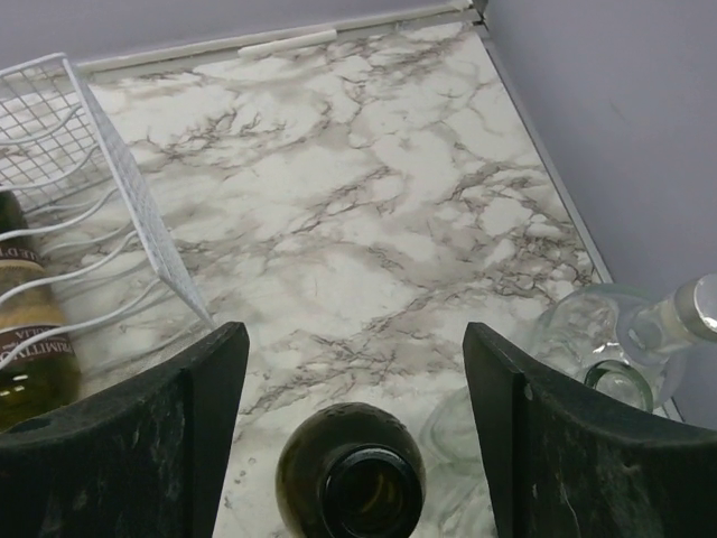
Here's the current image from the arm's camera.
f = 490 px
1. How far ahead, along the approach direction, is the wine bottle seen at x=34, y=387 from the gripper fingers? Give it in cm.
Only counting the approach direction, the wine bottle seen at x=34, y=387 is forward of the fingertip plane by 8.1 centimeters.
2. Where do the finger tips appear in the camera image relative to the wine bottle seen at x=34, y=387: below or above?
The finger tips appear above the wine bottle seen at x=34, y=387 in the camera image.
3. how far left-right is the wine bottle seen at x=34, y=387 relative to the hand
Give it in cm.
The lateral move that lines the hand up with the wine bottle seen at x=34, y=387 is 24.3 centimeters left.
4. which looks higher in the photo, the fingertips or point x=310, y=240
In the photo, point x=310, y=240 appears higher than the fingertips.
